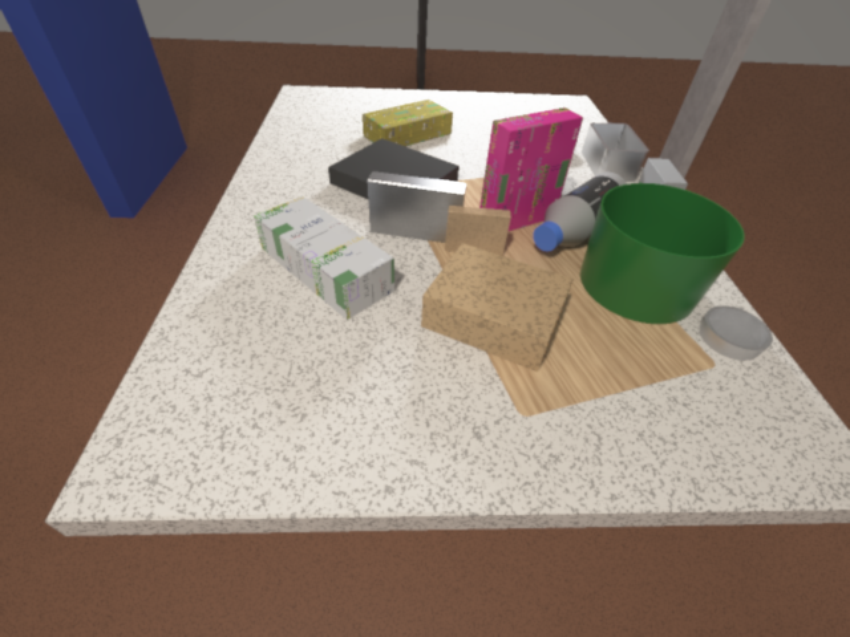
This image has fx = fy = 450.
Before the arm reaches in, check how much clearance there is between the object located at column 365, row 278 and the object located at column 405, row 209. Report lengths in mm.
50
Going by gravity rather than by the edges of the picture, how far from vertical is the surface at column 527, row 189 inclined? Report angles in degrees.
0
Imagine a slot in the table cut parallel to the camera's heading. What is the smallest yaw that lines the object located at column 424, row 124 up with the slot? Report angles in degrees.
51
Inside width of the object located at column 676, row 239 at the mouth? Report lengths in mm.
125
